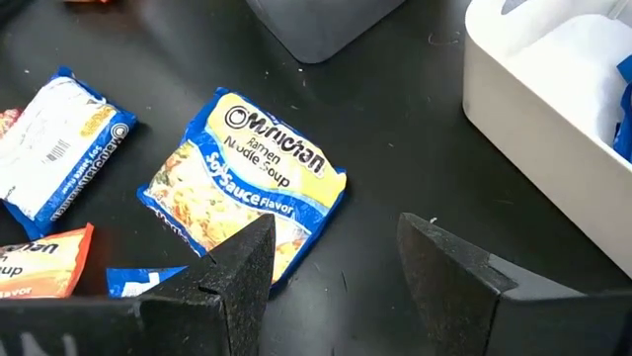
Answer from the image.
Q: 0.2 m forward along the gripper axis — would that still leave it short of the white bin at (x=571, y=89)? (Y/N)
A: N
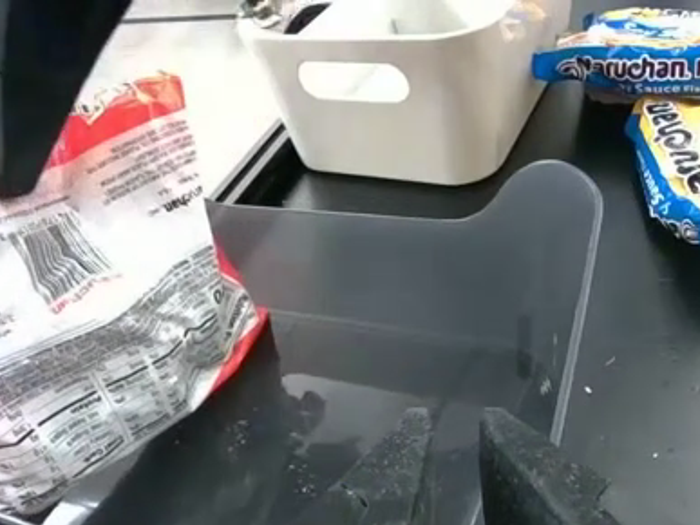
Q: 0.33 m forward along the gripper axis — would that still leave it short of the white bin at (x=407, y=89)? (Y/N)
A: N
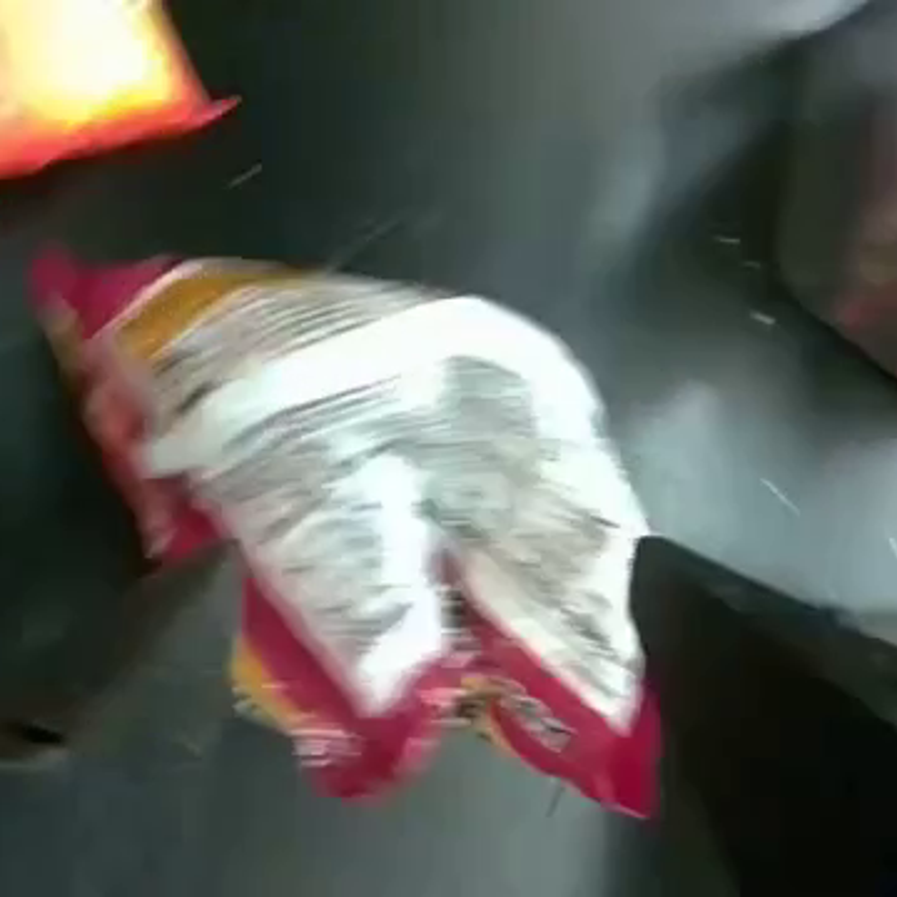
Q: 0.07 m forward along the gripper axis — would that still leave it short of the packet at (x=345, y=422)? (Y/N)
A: N
